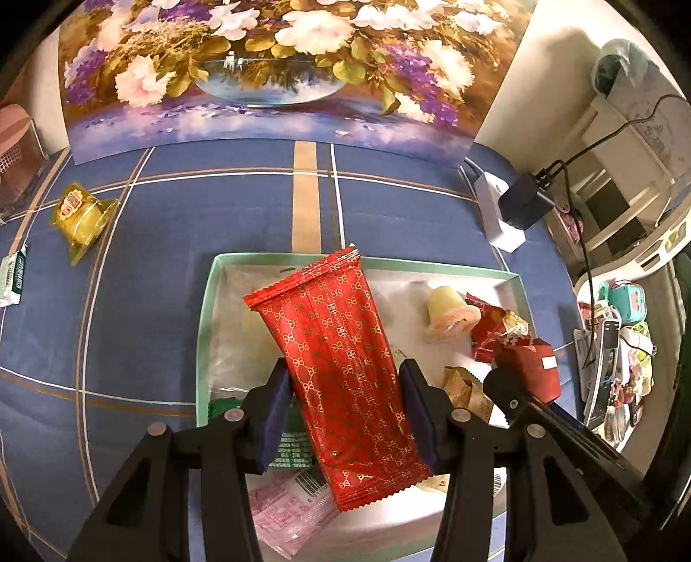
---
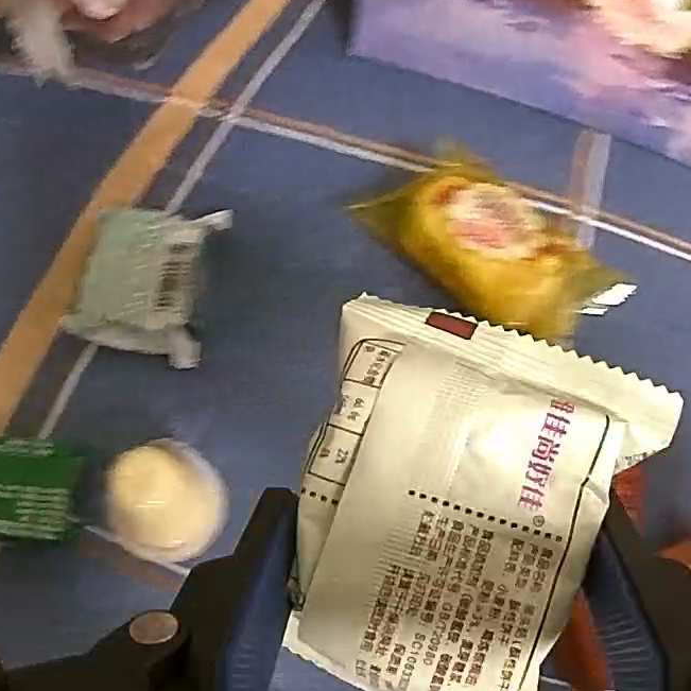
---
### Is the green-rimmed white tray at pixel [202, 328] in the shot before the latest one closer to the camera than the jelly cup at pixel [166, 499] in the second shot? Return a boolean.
True

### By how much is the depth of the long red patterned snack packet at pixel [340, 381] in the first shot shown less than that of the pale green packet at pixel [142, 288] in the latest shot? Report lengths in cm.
14.8 centimeters.

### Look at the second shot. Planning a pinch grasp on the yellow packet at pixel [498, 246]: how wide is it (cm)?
5.3 centimeters.

